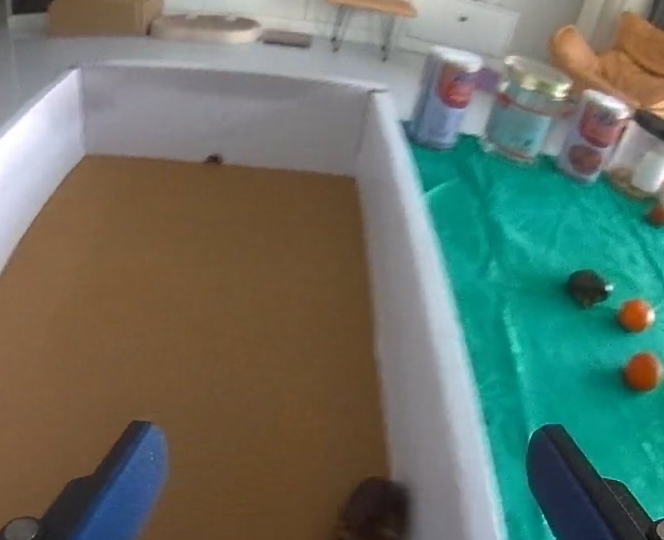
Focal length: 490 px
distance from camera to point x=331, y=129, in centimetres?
43.9 centimetres
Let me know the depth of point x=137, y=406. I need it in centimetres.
26.0 centimetres
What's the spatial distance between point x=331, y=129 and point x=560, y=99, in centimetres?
31.0 centimetres
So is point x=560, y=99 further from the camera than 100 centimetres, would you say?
No
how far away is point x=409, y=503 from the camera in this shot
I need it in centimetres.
21.4 centimetres
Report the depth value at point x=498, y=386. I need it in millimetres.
322 millimetres
